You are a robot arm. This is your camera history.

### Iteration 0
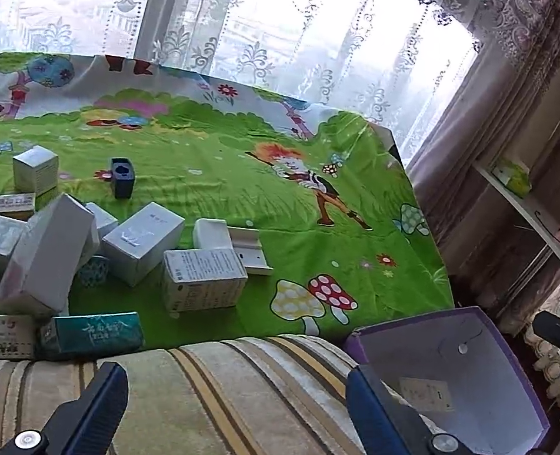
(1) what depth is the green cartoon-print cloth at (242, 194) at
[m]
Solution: 0.508 metres
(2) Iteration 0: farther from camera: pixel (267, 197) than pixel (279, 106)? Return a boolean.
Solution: false

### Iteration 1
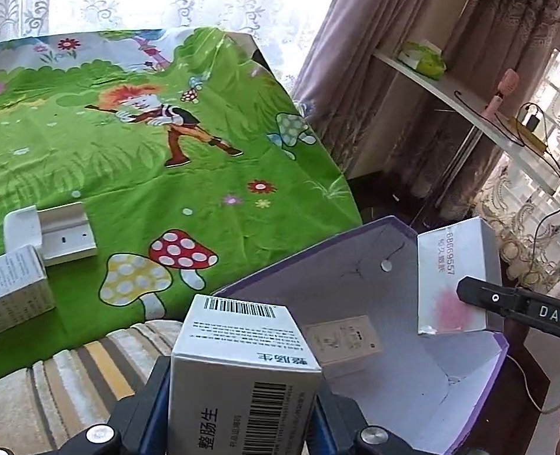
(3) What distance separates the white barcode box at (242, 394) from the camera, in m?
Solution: 0.082 metres

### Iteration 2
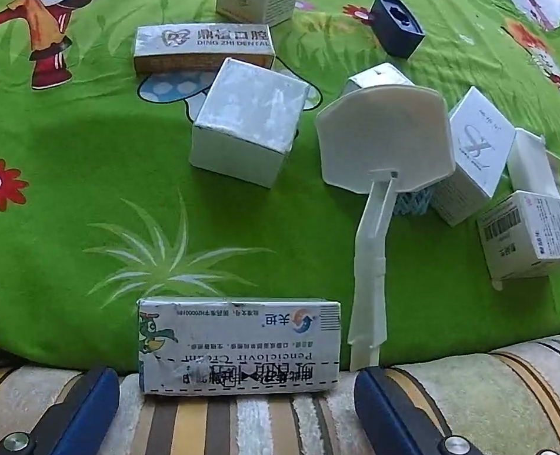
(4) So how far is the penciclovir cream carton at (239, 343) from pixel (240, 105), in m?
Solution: 0.094 metres
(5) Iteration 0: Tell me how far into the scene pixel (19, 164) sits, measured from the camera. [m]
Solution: 0.322 metres

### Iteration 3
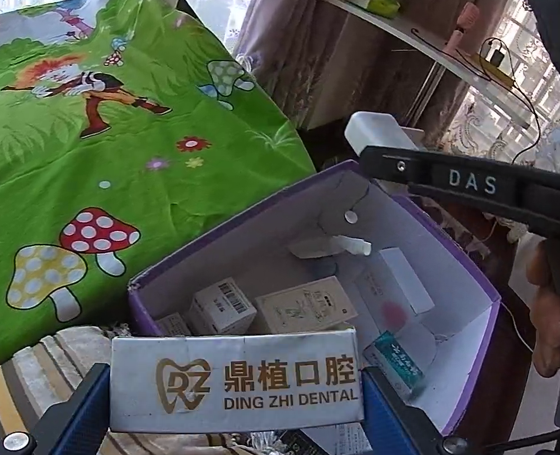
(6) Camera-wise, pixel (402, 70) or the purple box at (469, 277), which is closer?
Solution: the purple box at (469, 277)
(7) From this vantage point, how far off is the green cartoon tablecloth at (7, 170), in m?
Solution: 0.270 metres
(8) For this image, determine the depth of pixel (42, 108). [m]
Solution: 0.348 metres
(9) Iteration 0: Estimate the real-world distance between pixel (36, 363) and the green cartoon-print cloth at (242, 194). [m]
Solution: 0.364 metres

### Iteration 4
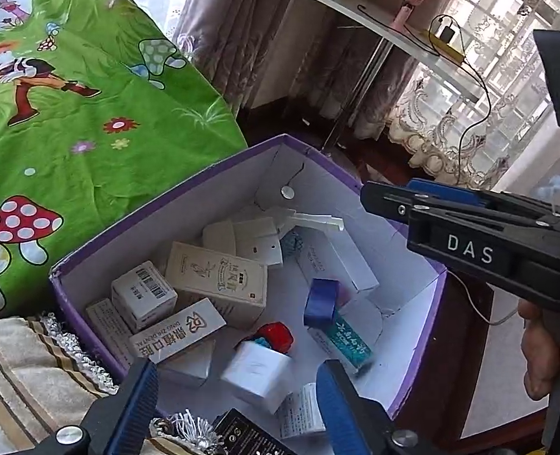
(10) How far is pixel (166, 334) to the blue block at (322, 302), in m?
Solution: 0.166 metres
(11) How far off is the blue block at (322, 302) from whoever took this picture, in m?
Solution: 0.366 metres
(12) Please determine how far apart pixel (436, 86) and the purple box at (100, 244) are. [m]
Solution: 1.634 metres
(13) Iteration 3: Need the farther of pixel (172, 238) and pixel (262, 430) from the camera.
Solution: pixel (172, 238)
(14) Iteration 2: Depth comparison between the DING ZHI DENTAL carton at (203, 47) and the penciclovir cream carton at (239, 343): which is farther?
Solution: the DING ZHI DENTAL carton
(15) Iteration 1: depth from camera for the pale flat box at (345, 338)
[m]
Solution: 0.384 metres
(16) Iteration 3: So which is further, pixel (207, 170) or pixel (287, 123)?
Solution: pixel (287, 123)
